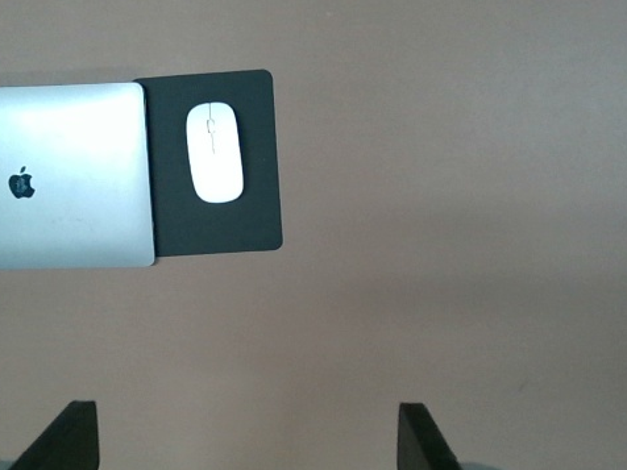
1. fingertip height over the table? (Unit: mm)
about 450 millimeters
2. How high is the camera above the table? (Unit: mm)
about 603 millimeters
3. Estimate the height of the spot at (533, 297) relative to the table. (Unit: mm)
about 0 millimeters
